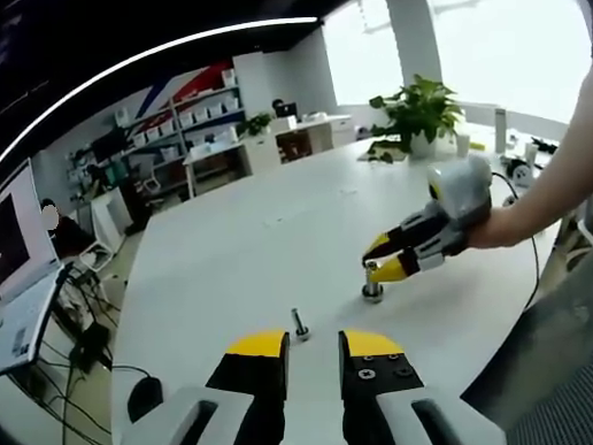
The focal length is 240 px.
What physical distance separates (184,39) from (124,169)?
213.8cm

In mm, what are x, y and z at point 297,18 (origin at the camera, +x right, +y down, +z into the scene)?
(-47, -3385, 3004)

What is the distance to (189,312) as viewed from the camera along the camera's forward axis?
0.418m

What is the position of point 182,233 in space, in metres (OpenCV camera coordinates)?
(-0.387, 0.038, 0.759)

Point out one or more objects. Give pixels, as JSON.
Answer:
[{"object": "stud", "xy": [370, 284]}]

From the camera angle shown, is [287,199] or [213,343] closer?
[213,343]

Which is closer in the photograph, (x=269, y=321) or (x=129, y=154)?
(x=269, y=321)

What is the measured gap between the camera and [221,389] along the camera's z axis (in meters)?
0.062

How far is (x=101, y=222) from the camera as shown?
2349 mm

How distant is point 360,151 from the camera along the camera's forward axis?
118.4cm

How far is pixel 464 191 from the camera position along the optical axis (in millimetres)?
220

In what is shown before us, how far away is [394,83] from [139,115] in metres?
4.767

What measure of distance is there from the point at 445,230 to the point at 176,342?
45.3 centimetres

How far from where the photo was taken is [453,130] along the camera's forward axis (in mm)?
834

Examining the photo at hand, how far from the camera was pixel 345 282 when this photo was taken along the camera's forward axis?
40.5 centimetres

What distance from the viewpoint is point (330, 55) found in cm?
350.3

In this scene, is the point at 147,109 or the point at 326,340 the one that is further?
the point at 147,109

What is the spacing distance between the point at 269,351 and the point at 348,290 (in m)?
0.321
